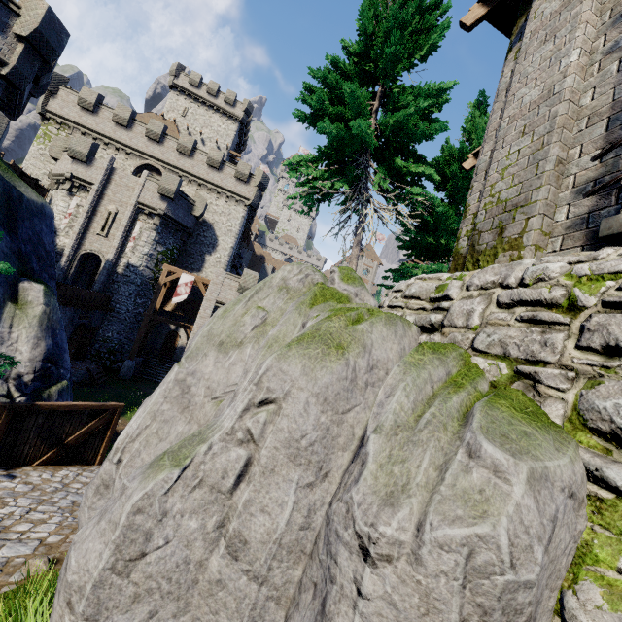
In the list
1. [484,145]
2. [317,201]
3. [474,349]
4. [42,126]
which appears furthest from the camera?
[42,126]

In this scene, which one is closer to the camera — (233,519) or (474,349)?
(233,519)

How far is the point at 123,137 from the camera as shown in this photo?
3017 centimetres

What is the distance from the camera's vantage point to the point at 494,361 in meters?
2.89

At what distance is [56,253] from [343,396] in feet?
102

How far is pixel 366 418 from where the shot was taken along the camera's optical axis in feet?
9.15

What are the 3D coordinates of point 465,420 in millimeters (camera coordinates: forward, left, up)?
(2082, -1031, -732)

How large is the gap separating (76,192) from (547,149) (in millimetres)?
32141

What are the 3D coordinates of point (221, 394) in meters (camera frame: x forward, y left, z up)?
(5.81, 1.68, -1.55)

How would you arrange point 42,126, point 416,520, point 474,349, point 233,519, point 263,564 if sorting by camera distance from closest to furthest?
point 416,520 → point 263,564 → point 233,519 → point 474,349 → point 42,126

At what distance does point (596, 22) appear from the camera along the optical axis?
388 cm

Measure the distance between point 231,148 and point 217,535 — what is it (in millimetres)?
52422

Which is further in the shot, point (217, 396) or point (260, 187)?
point (260, 187)

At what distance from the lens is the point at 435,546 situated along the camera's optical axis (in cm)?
147

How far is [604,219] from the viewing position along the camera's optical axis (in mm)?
2893

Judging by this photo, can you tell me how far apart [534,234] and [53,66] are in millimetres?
23233

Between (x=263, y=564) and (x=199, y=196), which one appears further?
(x=199, y=196)

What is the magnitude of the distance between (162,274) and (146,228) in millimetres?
4710

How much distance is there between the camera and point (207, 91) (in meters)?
44.2

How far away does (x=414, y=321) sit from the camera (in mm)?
4164

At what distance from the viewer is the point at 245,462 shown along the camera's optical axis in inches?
96.2

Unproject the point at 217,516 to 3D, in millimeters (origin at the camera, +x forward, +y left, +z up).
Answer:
(2301, 694, -1521)

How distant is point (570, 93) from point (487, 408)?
411 centimetres
